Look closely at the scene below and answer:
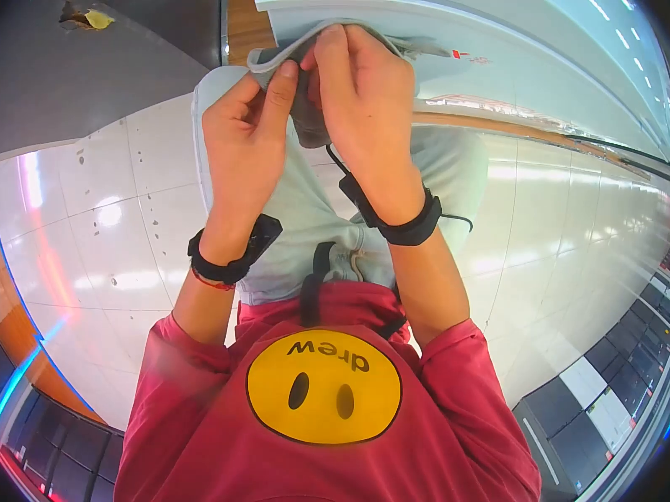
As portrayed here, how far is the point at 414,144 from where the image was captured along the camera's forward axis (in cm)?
55.5

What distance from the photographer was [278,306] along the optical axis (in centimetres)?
44.5

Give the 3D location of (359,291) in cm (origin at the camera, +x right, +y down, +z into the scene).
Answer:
(4.5, 7.4, 46.5)

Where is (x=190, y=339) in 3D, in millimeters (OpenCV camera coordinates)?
(-176, 112, 268)

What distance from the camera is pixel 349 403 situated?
8.95 inches

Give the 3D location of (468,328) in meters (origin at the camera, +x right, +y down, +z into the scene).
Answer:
(0.168, 0.098, 0.281)

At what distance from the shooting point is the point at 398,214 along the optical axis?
8.36 inches

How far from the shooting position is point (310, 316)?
1.335 ft

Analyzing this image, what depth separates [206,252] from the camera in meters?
0.219

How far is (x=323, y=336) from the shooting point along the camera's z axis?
1.112ft

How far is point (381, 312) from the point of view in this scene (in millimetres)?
464

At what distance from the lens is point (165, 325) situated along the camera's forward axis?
27.0cm
